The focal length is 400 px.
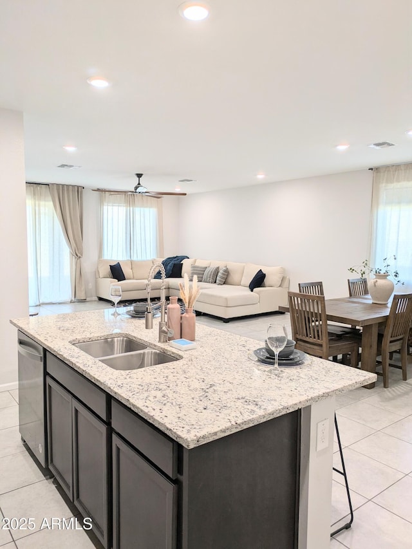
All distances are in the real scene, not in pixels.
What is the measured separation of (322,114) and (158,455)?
330cm

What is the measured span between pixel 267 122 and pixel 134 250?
256 inches

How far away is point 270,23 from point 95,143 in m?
3.21

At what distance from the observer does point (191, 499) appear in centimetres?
126

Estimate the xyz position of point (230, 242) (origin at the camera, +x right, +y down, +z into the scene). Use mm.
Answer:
(566, -720, 9180)

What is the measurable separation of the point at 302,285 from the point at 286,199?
3466 millimetres

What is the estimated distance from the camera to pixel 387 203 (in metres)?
6.16

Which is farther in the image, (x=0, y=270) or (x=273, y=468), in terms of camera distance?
(x=0, y=270)

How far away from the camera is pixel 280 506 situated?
1.56 metres

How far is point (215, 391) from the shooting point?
1568mm

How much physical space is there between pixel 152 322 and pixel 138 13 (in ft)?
5.76

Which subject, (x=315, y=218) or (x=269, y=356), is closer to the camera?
(x=269, y=356)

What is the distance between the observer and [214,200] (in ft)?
31.3

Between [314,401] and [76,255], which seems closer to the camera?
[314,401]

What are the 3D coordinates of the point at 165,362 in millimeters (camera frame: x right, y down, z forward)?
(-217, 475, 2164)

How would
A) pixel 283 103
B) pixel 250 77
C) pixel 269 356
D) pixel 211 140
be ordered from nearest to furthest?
pixel 269 356
pixel 250 77
pixel 283 103
pixel 211 140

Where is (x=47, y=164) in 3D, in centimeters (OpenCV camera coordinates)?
(-248, -172, 629)

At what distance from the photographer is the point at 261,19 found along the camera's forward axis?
2.10 metres

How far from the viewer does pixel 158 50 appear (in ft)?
8.07

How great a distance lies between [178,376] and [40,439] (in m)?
1.29

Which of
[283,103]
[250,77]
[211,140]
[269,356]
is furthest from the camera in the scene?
[211,140]

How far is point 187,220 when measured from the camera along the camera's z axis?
1044cm

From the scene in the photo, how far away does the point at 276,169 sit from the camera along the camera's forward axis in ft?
21.4
